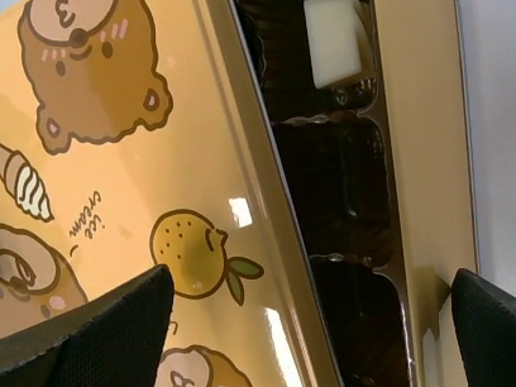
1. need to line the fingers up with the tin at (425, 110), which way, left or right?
Right
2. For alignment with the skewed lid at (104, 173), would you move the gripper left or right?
Left
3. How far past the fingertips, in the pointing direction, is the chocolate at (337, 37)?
Around 5.6 cm
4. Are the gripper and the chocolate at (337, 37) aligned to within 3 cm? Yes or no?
No
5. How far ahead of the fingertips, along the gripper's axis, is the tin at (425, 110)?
Around 2.6 cm
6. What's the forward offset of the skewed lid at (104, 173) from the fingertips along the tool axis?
Around 3.1 cm
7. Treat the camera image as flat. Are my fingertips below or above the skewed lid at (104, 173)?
Below
